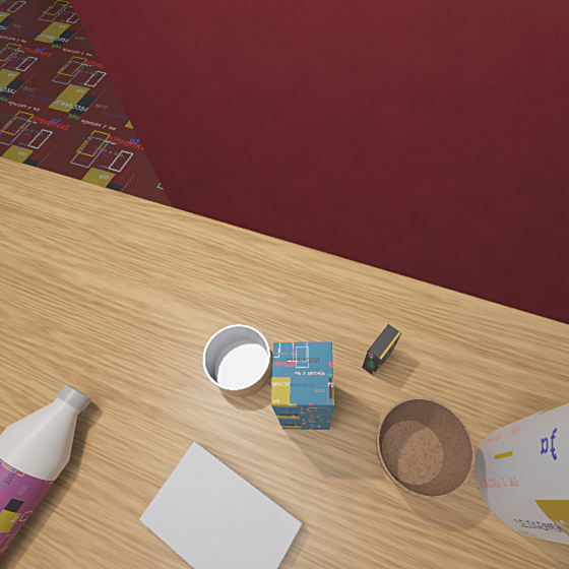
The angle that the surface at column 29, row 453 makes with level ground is 31°.
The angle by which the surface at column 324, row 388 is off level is 0°.
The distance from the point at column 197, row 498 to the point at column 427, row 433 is 8.7 in.
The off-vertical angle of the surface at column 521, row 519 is 0°.
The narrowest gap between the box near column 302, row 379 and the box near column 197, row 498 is 2.2 in.
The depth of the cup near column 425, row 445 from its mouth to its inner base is 2.0 in.
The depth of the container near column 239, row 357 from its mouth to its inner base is 1.5 in.
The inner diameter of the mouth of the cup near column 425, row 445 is 2.9 in.
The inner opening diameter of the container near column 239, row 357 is 2.5 in.
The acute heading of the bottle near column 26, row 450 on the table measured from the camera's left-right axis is 61°.
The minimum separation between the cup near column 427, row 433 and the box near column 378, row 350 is 1.5 in.
